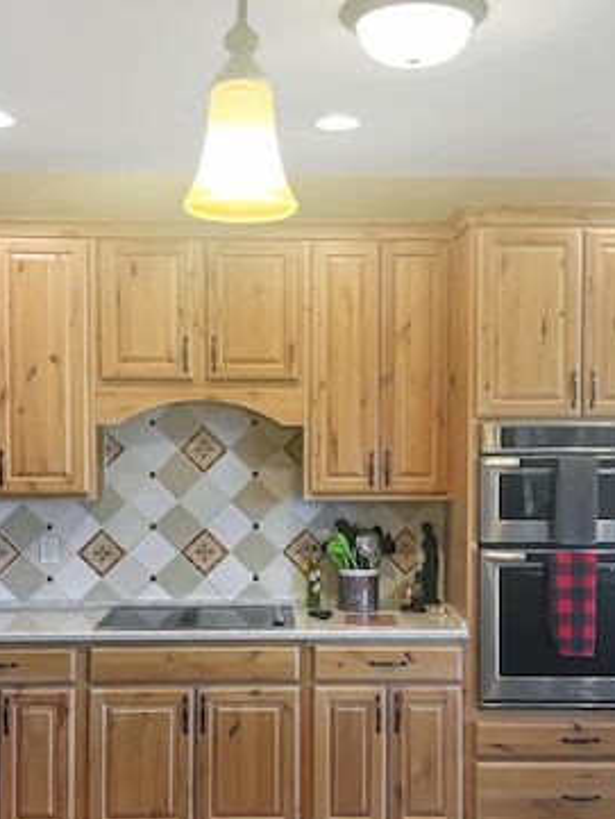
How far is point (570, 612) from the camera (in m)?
3.809
